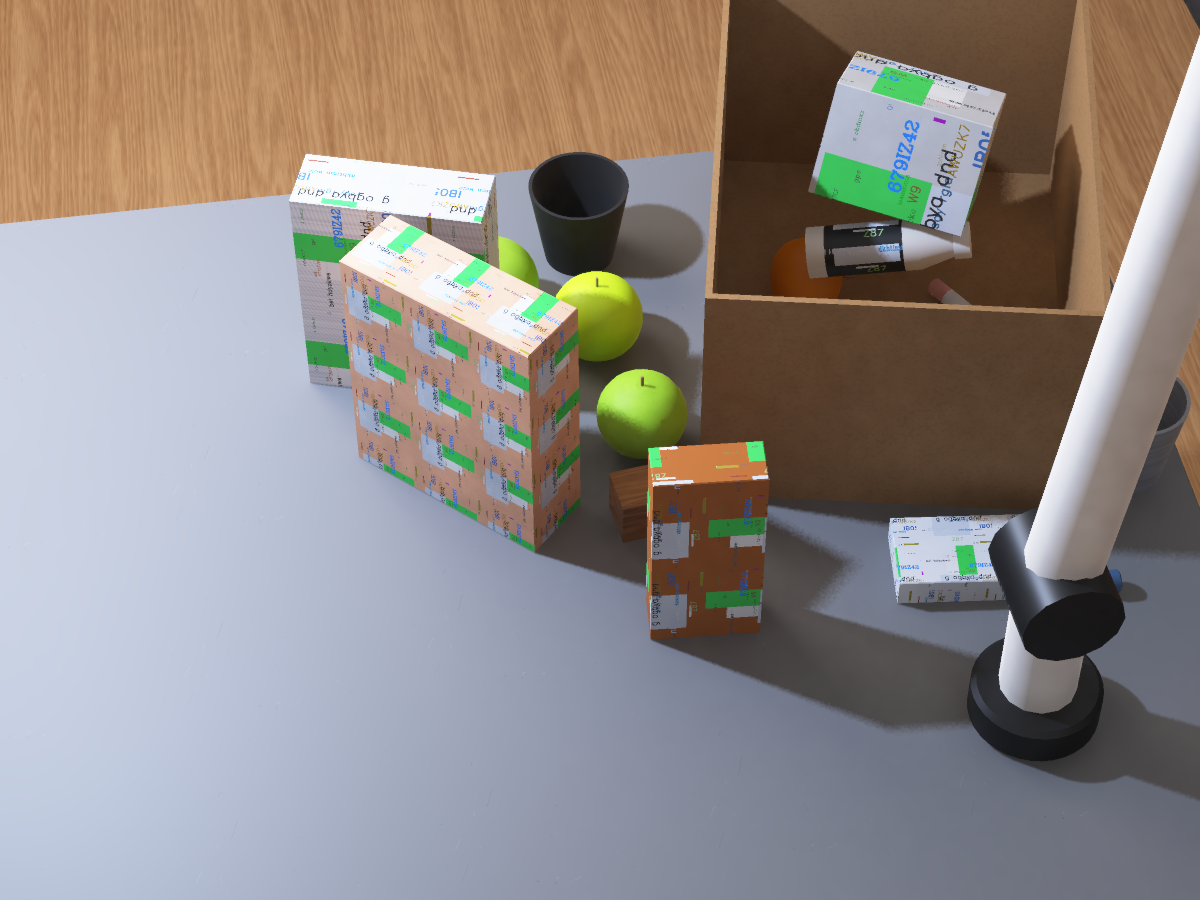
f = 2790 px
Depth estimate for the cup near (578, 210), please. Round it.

2.4 meters or so.

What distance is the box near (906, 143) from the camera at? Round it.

2.2 meters, roughly.

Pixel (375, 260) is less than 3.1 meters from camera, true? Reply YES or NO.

YES

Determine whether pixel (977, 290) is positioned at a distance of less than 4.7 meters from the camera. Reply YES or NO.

YES

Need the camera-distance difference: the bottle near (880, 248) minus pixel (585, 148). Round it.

Something like -1.2 meters.

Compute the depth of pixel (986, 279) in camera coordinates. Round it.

Around 2.4 meters.

